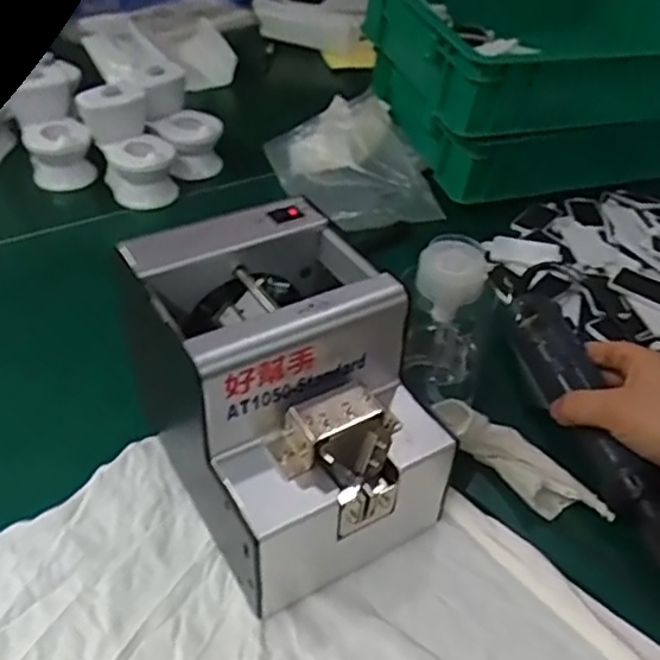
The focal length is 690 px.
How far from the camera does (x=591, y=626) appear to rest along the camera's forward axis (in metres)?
0.376

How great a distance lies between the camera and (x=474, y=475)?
0.456m

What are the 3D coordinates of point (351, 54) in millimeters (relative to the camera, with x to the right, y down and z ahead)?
(33, -411, 1021)

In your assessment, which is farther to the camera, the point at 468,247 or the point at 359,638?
the point at 468,247

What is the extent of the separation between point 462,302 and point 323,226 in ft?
0.317

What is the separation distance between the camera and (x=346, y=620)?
1.237ft

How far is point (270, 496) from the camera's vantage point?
0.344 meters

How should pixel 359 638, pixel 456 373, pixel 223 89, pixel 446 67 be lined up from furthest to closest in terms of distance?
pixel 223 89
pixel 446 67
pixel 456 373
pixel 359 638

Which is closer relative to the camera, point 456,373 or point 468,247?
point 468,247

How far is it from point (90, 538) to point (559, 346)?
34.3 centimetres

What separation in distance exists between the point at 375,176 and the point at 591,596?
46.8 cm

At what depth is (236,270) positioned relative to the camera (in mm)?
404

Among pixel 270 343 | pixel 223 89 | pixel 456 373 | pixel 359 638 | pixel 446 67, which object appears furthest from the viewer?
pixel 223 89

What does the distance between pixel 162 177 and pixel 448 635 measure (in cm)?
50.2

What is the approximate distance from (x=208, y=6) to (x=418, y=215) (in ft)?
2.046

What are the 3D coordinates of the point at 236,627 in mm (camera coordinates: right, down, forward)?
(-50, 161, 371)

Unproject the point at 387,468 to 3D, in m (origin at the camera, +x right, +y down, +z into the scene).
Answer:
(0.031, 0.073, 0.364)

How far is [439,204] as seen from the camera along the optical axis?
69.4cm

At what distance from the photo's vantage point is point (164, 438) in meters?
0.459

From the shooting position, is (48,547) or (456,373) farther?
(456,373)

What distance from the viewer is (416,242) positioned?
65.8 centimetres

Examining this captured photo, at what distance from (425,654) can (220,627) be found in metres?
0.111

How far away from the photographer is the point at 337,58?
1040 mm
